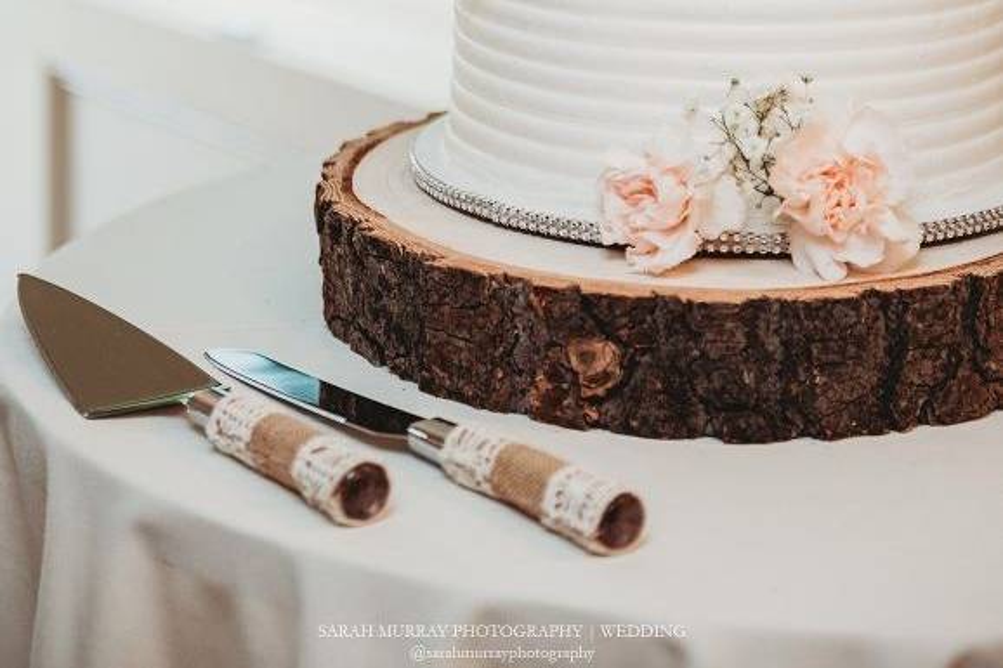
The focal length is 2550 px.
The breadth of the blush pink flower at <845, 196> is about 0.08 metres.
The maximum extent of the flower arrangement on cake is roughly 0.17 metres.
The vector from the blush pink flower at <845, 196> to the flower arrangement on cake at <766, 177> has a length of 0.05 metres.
